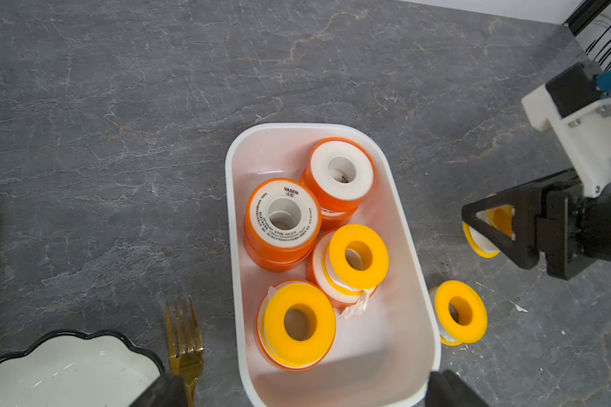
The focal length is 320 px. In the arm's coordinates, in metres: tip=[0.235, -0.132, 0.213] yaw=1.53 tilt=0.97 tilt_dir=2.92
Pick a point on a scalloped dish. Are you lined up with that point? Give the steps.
Scalloped dish: pixel (48, 396)
Spot straight below the gripper: (253, 383)
Error right in the picture ~ -0.143 m
Error up in the picture ~ -0.008 m
Picture right, in the arm's axes = (cos(yaw), sin(yaw)) = (cos(1.53), sin(1.53)) = (0.041, 0.999)
Picture up, in the arm's axes = (-sin(yaw), cos(yaw)) = (-0.999, 0.041)
Move = error right * picture right + error up * picture up = -0.143 * (0.041, 0.999) + (-0.008) * (-0.999, 0.041) = (0.002, -0.143) m
New position = tip + move = (0.235, -0.132) + (0.002, -0.143) = (0.237, -0.275) m
Length of the move = sqrt(0.002**2 + (-0.143)**2) = 0.143 m
Lined up (within 0.02 m)? 0.143 >= 0.02, so no
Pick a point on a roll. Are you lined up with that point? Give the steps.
Roll: pixel (296, 316)
Spot straight below the gripper: (253, 383)
Error right in the picture ~ 0.038 m
Error up in the picture ~ 0.049 m
Picture right, in the arm's axes = (cos(yaw), sin(yaw)) = (cos(1.53), sin(1.53)) = (0.041, 0.999)
Picture up, in the arm's axes = (-sin(yaw), cos(yaw)) = (-0.999, 0.041)
Move = error right * picture right + error up * picture up = 0.038 * (0.041, 0.999) + 0.049 * (-0.999, 0.041) = (-0.047, 0.040) m
New position = tip + move = (0.235, -0.132) + (-0.047, 0.040) = (0.188, -0.092) m
Length of the move = sqrt((-0.047)**2 + 0.040**2) = 0.062 m
Lined up (within 0.02 m)? 0.062 >= 0.02, so no
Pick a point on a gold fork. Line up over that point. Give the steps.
Gold fork: pixel (185, 344)
Spot straight below the gripper: (253, 383)
Error right in the picture ~ -0.053 m
Error up in the picture ~ 0.028 m
Picture right, in the arm's axes = (cos(yaw), sin(yaw)) = (cos(1.53), sin(1.53)) = (0.041, 0.999)
Picture up, in the arm's axes = (-sin(yaw), cos(yaw)) = (-0.999, 0.041)
Move = error right * picture right + error up * picture up = -0.053 * (0.041, 0.999) + 0.028 * (-0.999, 0.041) = (-0.030, -0.052) m
New position = tip + move = (0.235, -0.132) + (-0.030, -0.052) = (0.205, -0.184) m
Length of the move = sqrt((-0.030)**2 + (-0.052)**2) = 0.060 m
Lined up already (within 0.02 m)? 0.060 >= 0.02, so no
